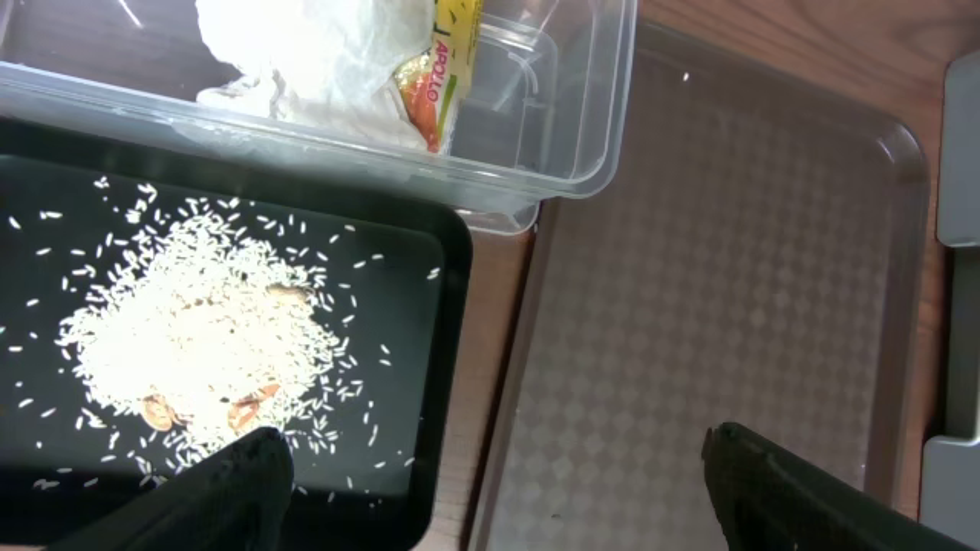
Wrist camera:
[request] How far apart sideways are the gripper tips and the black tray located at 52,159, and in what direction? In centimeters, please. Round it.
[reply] Left 24 cm
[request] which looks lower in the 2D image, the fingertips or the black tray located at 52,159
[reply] The fingertips
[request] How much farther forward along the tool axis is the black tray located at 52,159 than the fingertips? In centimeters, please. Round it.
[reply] About 19 cm
